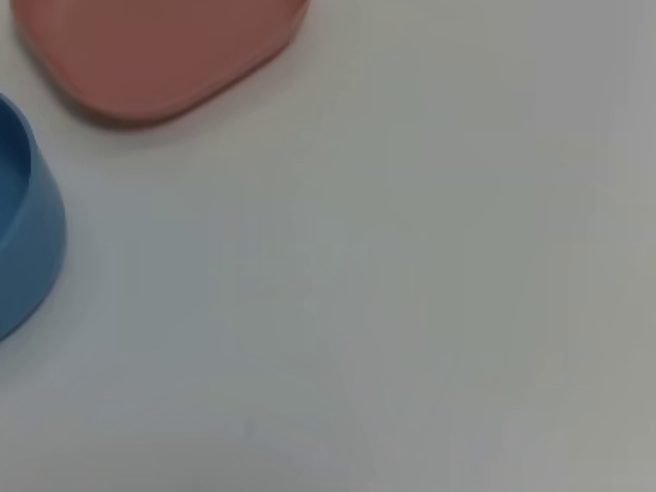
Q1. If I'm looking through this camera, how far away is the point at (536,81)? Roughly is fine.
A1. 0.45 m

Q2. closer to camera: the point at (307,273) or the point at (382,45)?
A2. the point at (307,273)

Q3. Would you say the point at (139,119) lies more than 0.2 m from where the camera is?
A3. yep

Q4. the depth at the point at (305,14)? Roughly is fine.
A4. 0.49 m

Q5. What's the distance from my viewpoint to the point at (396,95)? Roughly is fine.
A5. 0.45 m

Q6. How far away does the point at (363,410) sit from the point where this was shot? Roughly is fine.
A6. 0.37 m

Q7. Any idea how far the point at (305,14) is from the point at (139,119)? Roughly is fine.
A7. 0.10 m

Q8. Kindly provide the distance between the point at (382,45) and the point at (307,273). Roughly is fine.
A8. 0.13 m

